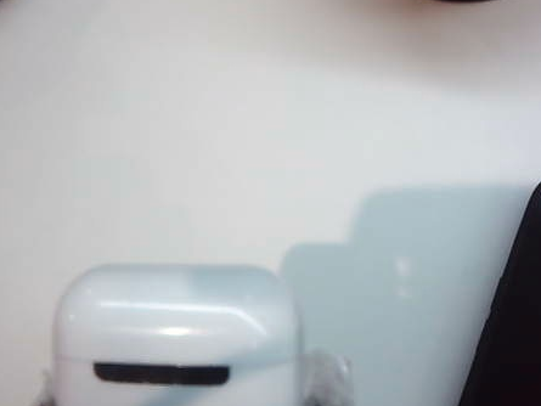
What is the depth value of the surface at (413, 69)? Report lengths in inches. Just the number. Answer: 8.9
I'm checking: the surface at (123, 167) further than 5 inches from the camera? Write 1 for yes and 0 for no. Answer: 1
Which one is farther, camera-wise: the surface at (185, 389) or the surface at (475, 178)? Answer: surface at (475, 178)
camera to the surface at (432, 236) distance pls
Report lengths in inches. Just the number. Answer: 7.9
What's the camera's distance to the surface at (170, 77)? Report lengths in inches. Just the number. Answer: 10.8
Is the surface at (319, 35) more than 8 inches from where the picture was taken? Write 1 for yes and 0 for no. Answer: 1
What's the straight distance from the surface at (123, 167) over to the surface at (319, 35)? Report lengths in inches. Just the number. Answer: 4.4
